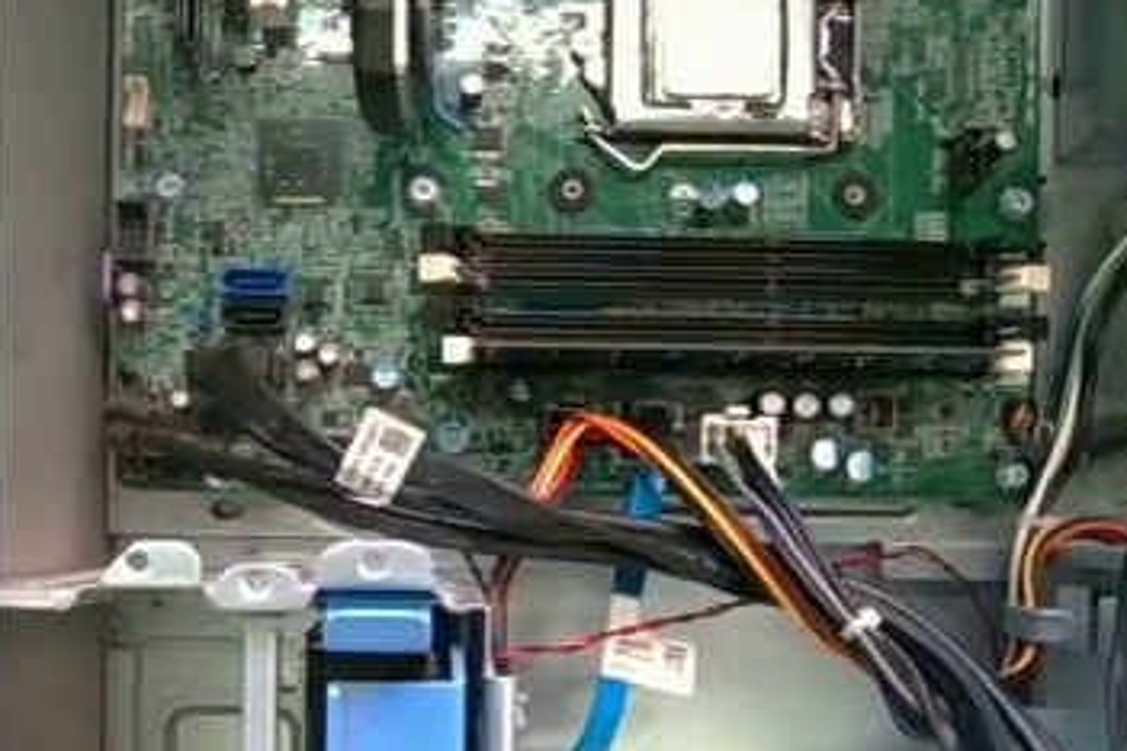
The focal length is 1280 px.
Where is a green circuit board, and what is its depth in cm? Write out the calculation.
Location: (252, 162)
Edge pixels: (119, 115), (1038, 132)
Apparent size = √((1038 - 119)² + (132 - 115)²) = 919 px
Physical size ≈ 24.2 cm
Distance from the camera = focal length × physical size / apparent size = 1280 × 24.2 / 919 = 33.7 cm
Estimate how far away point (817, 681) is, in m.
0.357
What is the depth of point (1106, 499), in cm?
34.4
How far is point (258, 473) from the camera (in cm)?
28.0
